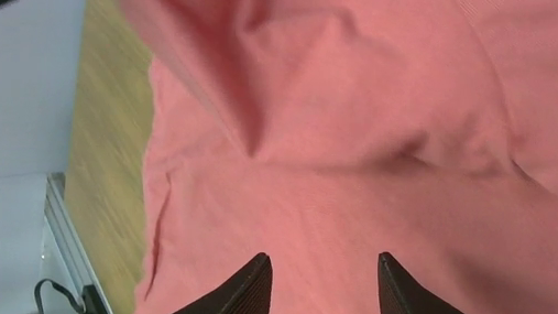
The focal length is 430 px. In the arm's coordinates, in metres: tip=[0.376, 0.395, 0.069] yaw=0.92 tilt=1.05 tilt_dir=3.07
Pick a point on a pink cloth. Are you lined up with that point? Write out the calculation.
Pink cloth: at (462, 106)
Spot straight below the gripper: (406, 245)
Gap right in the image ~ 0.027 m
Gap up in the image ~ 0.056 m
Image right, in the arm's axes = (cos(yaw), sin(yaw)) = (cos(0.92), sin(0.92)) = (0.606, 0.796)
Image up, in the arm's axes = (-sin(yaw), cos(yaw)) = (-0.796, 0.606)
Move = gap right * image right + gap up * image up = 0.027 * (0.606, 0.796) + 0.056 * (-0.796, 0.606) = (-0.028, 0.055) m
Target = tip + move = (0.376, 0.395) + (-0.028, 0.055) = (0.348, 0.450) m
Length of the move = sqrt((-0.028)**2 + 0.055**2) = 0.062 m
Lined up (within 0.02 m)? 0.062 >= 0.02, so no
